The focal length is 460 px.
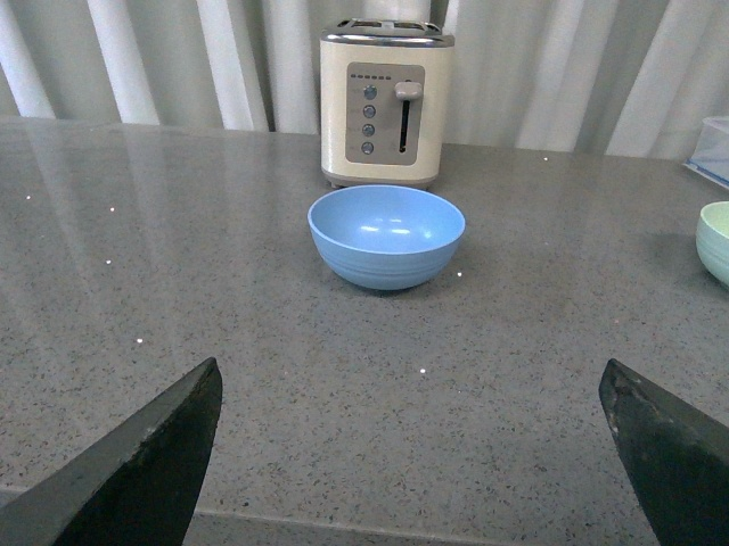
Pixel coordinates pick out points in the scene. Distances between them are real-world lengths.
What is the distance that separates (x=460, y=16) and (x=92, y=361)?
65.3cm

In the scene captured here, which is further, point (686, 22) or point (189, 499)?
point (686, 22)

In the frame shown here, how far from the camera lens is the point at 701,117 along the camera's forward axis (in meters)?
0.722

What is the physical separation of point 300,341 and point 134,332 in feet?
0.406

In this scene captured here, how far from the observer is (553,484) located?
0.238 meters

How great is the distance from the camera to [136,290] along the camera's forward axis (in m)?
0.384

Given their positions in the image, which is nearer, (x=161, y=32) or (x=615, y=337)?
(x=615, y=337)

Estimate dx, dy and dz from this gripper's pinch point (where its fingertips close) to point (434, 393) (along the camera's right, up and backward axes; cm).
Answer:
(3.7, -5.2, -19.1)

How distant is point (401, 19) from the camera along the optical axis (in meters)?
0.679

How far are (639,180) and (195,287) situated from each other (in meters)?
0.657

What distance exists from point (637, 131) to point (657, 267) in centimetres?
39.1

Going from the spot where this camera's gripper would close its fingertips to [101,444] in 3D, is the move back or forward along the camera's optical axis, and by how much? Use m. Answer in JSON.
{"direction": "back", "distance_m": 0.030}

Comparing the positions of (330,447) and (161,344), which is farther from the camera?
(161,344)

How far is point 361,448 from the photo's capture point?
0.832ft

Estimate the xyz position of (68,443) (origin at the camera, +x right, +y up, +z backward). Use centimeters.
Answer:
(-16.4, -9.1, -25.0)

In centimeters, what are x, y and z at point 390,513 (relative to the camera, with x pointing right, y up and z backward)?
(1.3, -11.4, -22.1)

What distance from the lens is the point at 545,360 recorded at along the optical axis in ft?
1.069

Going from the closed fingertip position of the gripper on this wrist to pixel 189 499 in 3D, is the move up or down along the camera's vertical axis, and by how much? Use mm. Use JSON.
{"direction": "down", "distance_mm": 21}

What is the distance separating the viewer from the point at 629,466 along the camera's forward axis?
0.296 ft

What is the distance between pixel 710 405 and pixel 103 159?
2.482 ft

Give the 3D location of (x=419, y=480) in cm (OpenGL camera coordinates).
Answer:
(2.9, -10.5, -23.7)

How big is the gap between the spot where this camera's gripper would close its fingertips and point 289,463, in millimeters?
169

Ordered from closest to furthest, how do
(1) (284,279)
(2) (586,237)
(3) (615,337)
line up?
(3) (615,337)
(1) (284,279)
(2) (586,237)

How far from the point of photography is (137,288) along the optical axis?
387 mm

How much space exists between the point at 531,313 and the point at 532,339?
37mm

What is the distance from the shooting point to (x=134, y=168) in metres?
0.635

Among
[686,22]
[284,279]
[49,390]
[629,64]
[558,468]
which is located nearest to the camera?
[558,468]
